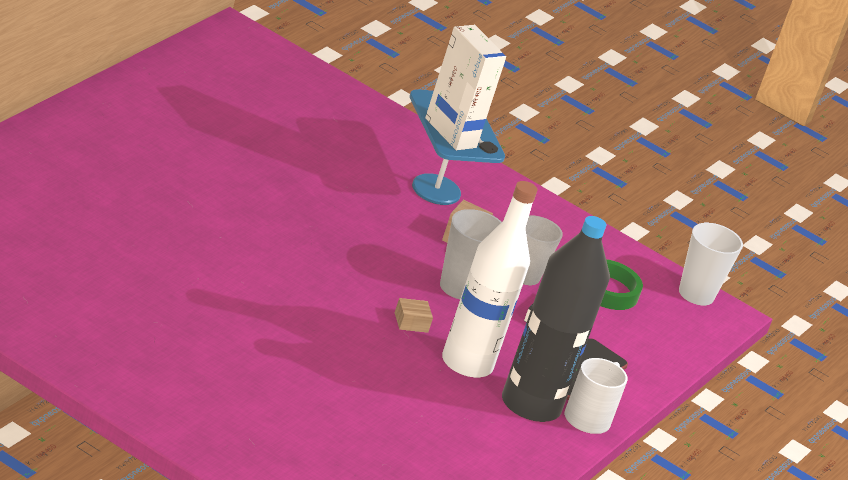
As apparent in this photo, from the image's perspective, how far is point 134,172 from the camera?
481.9cm

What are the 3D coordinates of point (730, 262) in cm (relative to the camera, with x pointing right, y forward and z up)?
(45.6, 488.7, -3.4)

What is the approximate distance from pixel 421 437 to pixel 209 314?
1.164 ft

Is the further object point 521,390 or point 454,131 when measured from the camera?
point 454,131

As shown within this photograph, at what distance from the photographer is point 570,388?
464.2 centimetres

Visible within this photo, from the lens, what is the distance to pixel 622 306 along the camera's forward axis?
4858mm

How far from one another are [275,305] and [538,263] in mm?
427

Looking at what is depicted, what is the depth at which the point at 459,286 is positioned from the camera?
475.6cm

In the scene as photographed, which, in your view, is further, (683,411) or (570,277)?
(683,411)

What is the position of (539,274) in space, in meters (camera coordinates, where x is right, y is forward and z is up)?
(0.170, 4.843, -0.051)

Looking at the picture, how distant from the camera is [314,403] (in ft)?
14.65

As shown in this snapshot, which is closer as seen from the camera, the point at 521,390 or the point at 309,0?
the point at 521,390

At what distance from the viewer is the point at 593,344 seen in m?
4.75

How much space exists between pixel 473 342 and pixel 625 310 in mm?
364

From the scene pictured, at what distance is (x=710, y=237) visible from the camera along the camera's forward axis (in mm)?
4937

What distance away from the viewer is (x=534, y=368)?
4525mm

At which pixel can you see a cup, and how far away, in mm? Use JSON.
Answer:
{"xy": [464, 247], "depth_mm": 4714}

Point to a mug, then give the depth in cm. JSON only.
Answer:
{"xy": [596, 395], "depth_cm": 454.5}

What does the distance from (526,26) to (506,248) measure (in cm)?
241.9
